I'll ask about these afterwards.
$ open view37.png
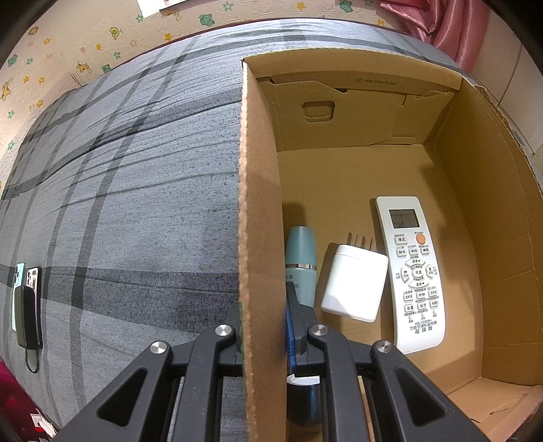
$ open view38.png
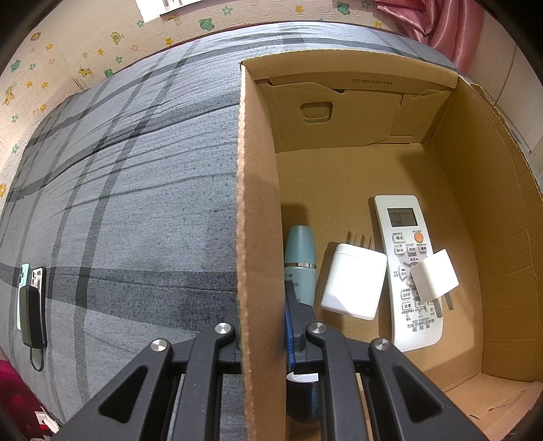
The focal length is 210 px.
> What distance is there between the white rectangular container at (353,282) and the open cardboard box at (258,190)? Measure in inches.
Between the white rectangular container at (353,282) and the open cardboard box at (258,190), the distance is 3.7 inches.
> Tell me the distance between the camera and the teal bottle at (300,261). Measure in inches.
The teal bottle at (300,261) sits 6.0 inches from the camera.
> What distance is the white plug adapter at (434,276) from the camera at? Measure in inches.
The estimated depth of the white plug adapter at (434,276) from the camera is 4.1 inches.
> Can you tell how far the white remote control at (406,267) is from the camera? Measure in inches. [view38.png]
The z-distance from the camera to the white remote control at (406,267) is 5.4 inches.
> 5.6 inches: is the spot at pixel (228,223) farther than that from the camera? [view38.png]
Yep
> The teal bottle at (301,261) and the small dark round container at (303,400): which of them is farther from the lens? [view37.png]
From the camera's viewpoint, the farther of the teal bottle at (301,261) and the small dark round container at (303,400) is the teal bottle.
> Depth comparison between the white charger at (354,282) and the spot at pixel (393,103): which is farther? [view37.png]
Looking at the white charger at (354,282) and the spot at pixel (393,103), the one further back is the spot at pixel (393,103).
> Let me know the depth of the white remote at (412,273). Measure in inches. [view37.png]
Looking through the camera, the white remote at (412,273) is about 5.3 inches away.
